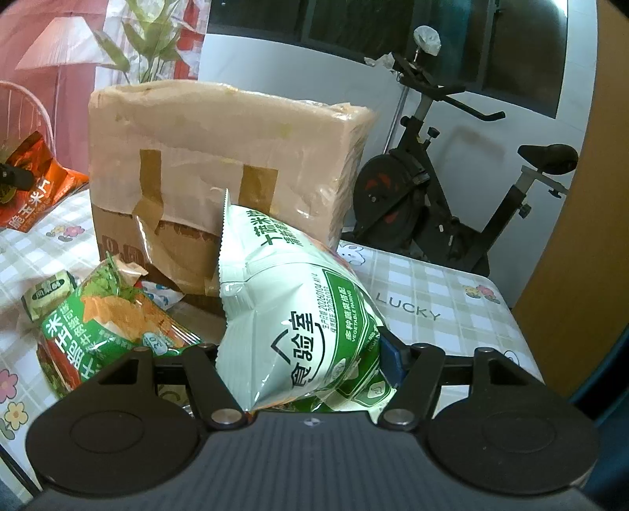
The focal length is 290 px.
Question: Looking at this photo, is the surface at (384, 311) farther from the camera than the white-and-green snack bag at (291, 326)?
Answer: yes

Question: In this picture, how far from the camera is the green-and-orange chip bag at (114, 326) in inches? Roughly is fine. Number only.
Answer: 6

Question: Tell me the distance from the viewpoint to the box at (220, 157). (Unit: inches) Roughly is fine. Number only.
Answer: 8

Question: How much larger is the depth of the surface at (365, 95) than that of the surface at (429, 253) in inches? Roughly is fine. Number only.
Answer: 8

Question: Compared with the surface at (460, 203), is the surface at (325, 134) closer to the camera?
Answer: yes

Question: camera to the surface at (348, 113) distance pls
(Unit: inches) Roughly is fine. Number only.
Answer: 7

